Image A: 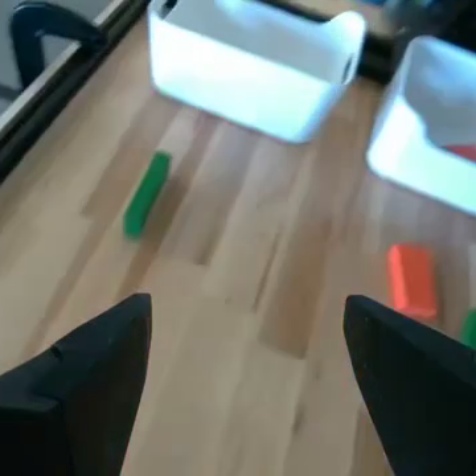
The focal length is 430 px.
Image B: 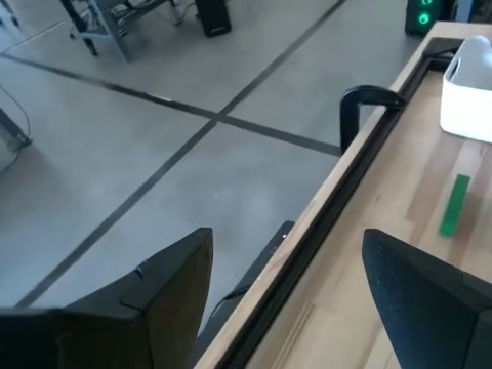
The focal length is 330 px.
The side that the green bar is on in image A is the left.
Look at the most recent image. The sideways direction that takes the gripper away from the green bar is left.
